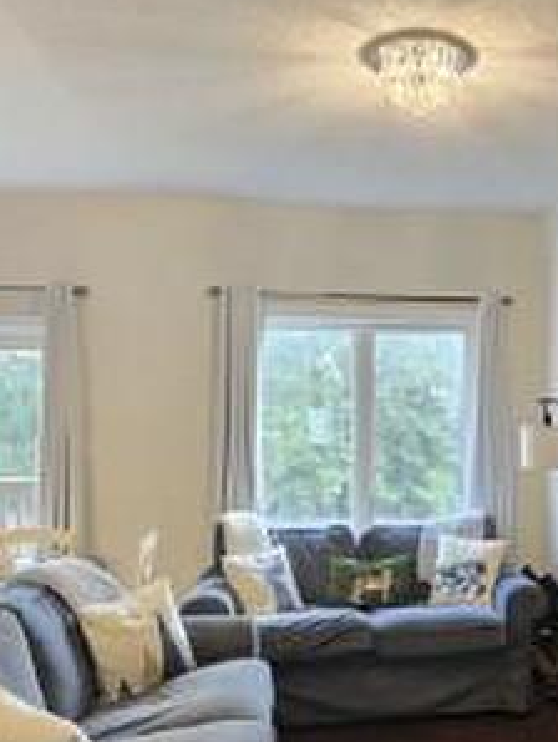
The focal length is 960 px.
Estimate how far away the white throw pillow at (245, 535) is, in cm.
488.7
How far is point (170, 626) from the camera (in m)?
3.69
